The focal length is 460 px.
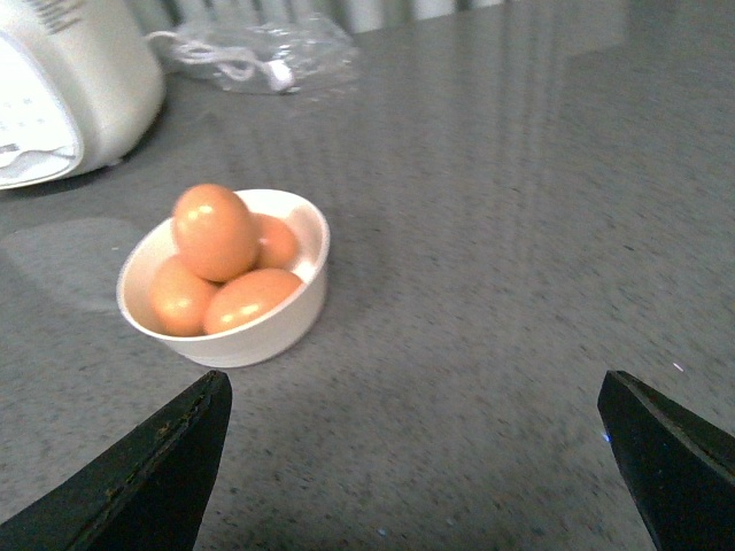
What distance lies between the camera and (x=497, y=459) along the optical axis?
0.663ft

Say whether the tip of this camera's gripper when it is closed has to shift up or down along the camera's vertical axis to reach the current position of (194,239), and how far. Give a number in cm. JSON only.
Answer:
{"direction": "up", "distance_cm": 4.3}

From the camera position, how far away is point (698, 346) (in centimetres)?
22.5

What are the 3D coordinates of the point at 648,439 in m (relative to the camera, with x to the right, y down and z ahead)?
(0.052, 0.030, 0.085)

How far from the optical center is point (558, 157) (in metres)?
0.349

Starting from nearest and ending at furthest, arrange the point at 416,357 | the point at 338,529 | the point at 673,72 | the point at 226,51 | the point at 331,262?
the point at 338,529
the point at 416,357
the point at 331,262
the point at 673,72
the point at 226,51

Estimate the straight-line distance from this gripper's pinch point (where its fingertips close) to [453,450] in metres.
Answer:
0.124

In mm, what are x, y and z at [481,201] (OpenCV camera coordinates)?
(81, -57, 327)

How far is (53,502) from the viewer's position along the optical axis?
0.062 m

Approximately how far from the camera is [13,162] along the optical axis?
1.263 ft

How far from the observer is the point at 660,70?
0.419 m

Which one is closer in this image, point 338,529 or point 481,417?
point 338,529

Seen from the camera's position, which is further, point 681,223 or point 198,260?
point 681,223

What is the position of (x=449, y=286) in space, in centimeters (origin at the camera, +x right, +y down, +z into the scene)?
(4.9, 0.3, 27.6)

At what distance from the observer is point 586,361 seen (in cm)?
22.9

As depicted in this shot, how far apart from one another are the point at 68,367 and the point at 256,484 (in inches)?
5.96

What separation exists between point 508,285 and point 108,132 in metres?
0.367

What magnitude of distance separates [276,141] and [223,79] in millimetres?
167

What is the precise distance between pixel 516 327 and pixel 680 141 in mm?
223

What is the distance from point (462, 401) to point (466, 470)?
3.4 cm

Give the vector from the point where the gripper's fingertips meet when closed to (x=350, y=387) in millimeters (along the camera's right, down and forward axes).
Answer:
(-17, 33, 137)

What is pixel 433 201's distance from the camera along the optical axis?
33.5cm

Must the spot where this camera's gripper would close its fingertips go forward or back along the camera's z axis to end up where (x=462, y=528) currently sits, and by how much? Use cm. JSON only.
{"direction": "forward", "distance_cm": 8.5}

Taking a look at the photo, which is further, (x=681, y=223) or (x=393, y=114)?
(x=393, y=114)

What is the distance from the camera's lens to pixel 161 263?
0.273 metres

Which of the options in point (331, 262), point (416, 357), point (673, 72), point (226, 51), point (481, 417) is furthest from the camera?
point (226, 51)

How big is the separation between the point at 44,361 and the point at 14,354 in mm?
26
